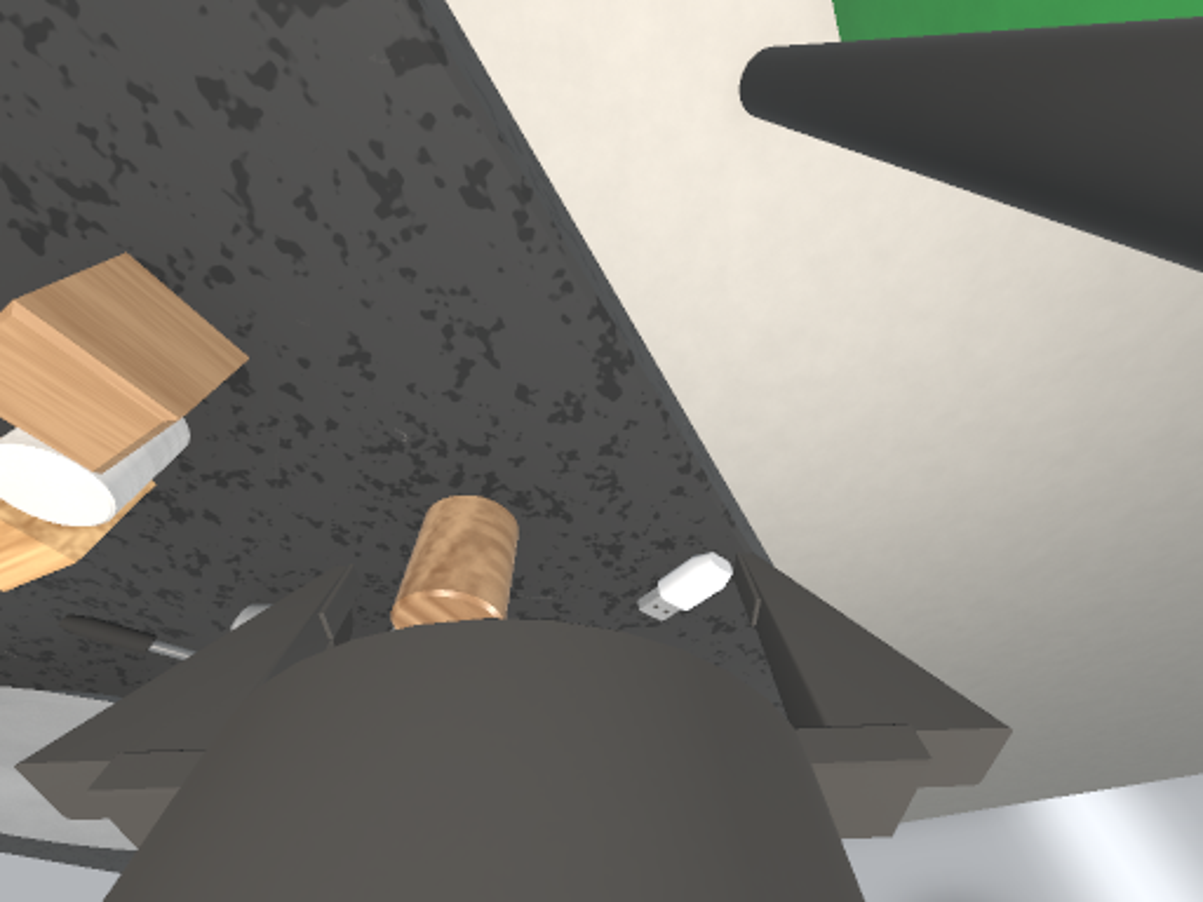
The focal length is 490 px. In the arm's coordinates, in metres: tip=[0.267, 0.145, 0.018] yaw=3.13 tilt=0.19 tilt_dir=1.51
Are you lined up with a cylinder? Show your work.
Cylinder: pixel (459, 564)
Going straight down, the gripper lands at: (554, 479)
Gap right in the picture ≈ -0.024 m
Gap up in the picture ≈ -0.005 m
Picture right, in the arm's axes = (cos(yaw), sin(yaw)) = (cos(3.13), sin(3.13)) = (-1.000, 0.012)
Picture up, in the arm's axes = (-sin(yaw), cos(yaw)) = (-0.012, -1.000)
Move = gap right × picture right + gap up × picture up = -0.024 × (-1.000, 0.012) + (-0.005) × (-0.012, -1.000) = (0.024, 0.005) m
Target = tip + move = (0.267, 0.145) + (0.024, 0.005) = (0.291, 0.150) m
Distance to move = √(0.024² + 0.005²) = 0.025 m
Lined up (within 0.02 m)? 0.025 ≥ 0.02, so no
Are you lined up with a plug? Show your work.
Plug: pixel (687, 586)
Going straight down, the gripper lands at: (554, 479)
Gap right in the picture ≈ 0.042 m
Gap up in the picture ≈ -0.043 m
Picture right, in the arm's axes = (cos(yaw), sin(yaw)) = (cos(3.13), sin(3.13)) = (-1.000, 0.012)
Picture up, in the arm's axes = (-sin(yaw), cos(yaw)) = (-0.012, -1.000)
Move = gap right × picture right + gap up × picture up = 0.042 × (-1.000, 0.012) + (-0.043) × (-0.012, -1.000) = (-0.041, 0.044) m
Target = tip + move = (0.267, 0.145) + (-0.041, 0.044) = (0.226, 0.189) m
Distance to move = √((-0.041)² + 0.044²) = 0.060 m
Lined up (within 0.02 m)? 0.060 ≥ 0.02, so no
